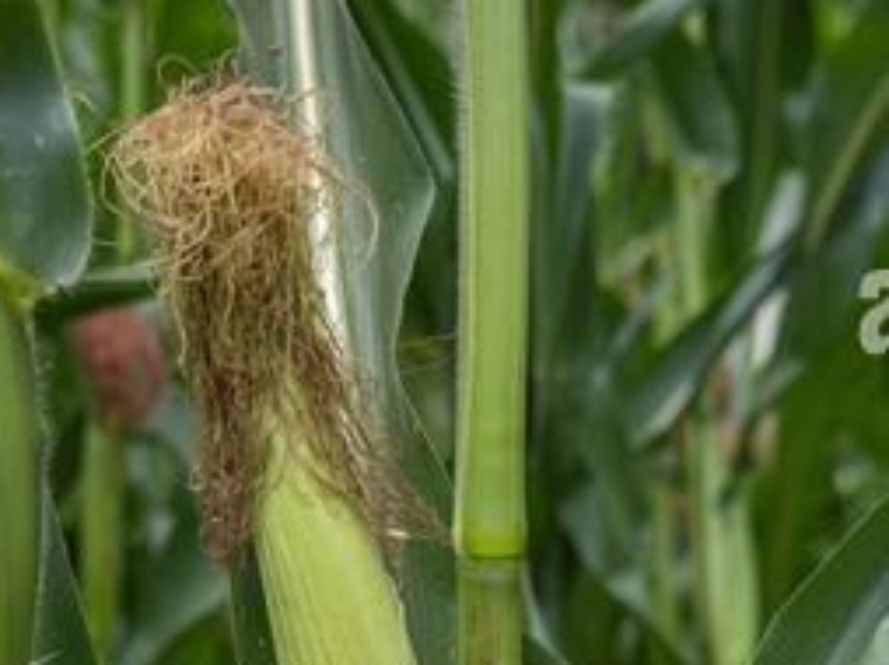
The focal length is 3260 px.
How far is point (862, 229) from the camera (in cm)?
125.6
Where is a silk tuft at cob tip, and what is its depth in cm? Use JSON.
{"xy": [257, 302], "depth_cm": 76.5}
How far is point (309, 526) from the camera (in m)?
0.767
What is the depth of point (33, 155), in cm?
78.0
